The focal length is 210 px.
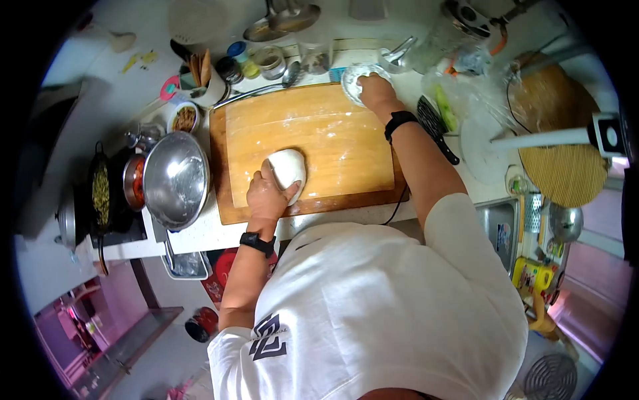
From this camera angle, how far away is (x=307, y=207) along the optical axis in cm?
57.3

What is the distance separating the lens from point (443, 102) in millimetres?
509

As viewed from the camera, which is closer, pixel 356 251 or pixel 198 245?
pixel 356 251

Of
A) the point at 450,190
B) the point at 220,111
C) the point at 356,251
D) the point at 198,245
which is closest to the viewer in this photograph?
the point at 356,251

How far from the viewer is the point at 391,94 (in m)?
0.37

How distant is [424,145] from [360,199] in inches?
11.61

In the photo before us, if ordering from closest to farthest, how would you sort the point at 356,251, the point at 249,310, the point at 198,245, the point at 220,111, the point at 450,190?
the point at 356,251
the point at 450,190
the point at 249,310
the point at 220,111
the point at 198,245

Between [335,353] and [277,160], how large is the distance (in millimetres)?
424

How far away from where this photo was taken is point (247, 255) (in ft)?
1.26

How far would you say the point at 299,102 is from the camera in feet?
1.66

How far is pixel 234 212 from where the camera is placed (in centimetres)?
56.8

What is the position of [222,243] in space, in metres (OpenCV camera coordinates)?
(-0.343, 0.096, 0.616)

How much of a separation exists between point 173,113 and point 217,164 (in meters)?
0.27

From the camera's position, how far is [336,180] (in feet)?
1.77

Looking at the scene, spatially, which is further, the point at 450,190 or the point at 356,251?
the point at 450,190

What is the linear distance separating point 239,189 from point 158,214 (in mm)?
306

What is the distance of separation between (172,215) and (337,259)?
23.98 inches

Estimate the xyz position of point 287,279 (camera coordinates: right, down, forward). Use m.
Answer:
(-0.054, 0.090, 0.273)

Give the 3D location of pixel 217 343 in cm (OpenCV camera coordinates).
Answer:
(-17.7, 20.9, 24.8)

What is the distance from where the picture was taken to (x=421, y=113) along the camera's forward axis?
20.79 inches

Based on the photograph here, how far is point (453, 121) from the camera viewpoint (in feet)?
1.64

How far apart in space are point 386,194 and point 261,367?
0.51 m
